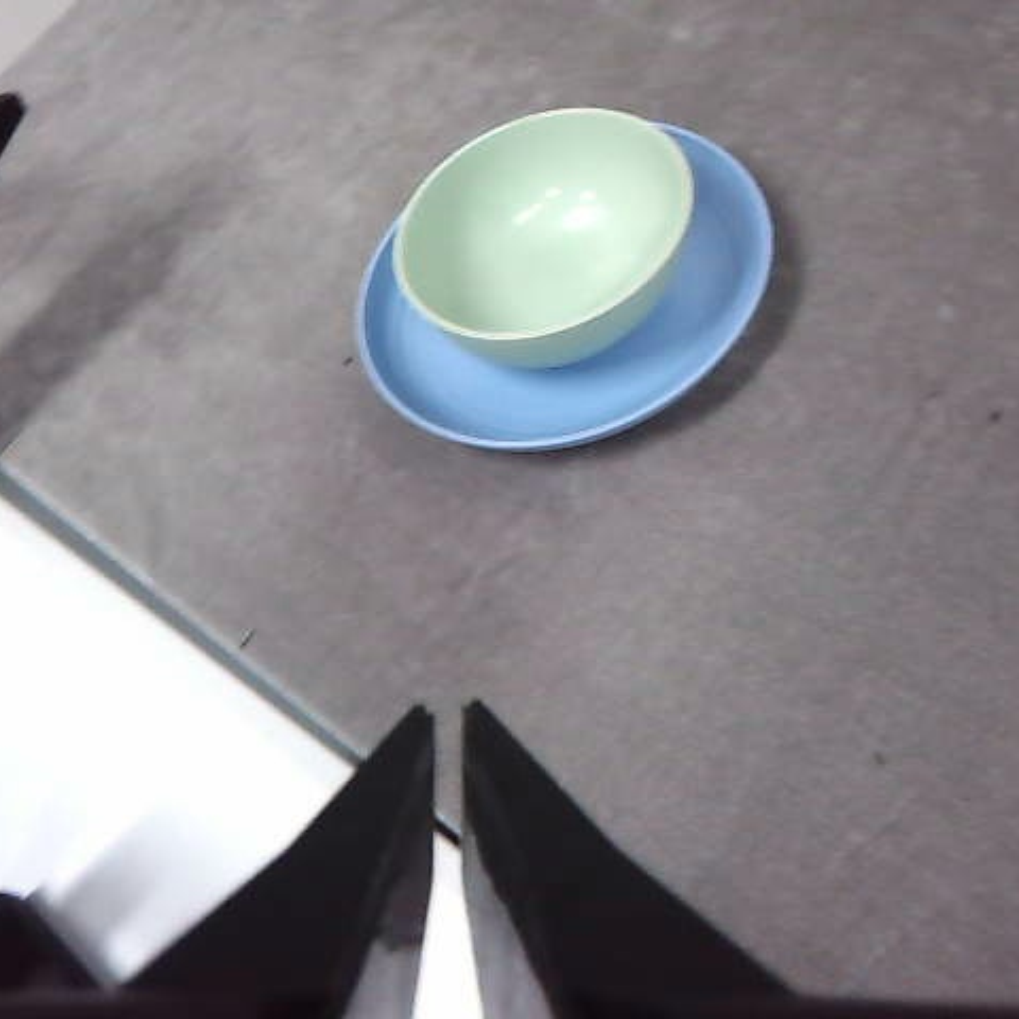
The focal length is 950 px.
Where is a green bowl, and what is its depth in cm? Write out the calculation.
Position in the image: (538, 243)
Edges: (468, 347), (624, 112)
Span in pixels = sqrt((624 - 468)**2 + (347 - 112)**2) = 282 px
Real span ~ 13.4 cm
Distance = focal length * real span / span in pixels = 950 * 13.4 / 282 = 45.1 cm
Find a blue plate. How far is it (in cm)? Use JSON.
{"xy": [472, 402], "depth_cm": 46.1}
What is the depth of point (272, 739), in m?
0.41
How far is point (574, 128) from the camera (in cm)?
45.4
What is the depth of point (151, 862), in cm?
40.1
